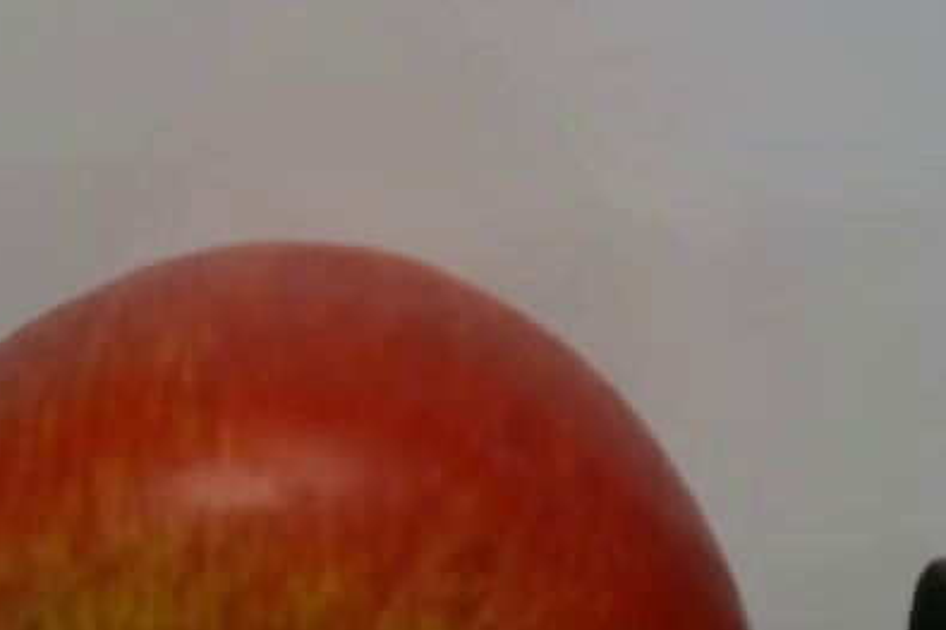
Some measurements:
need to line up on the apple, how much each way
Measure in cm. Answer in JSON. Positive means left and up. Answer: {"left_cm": 0.5, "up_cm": 2.0}
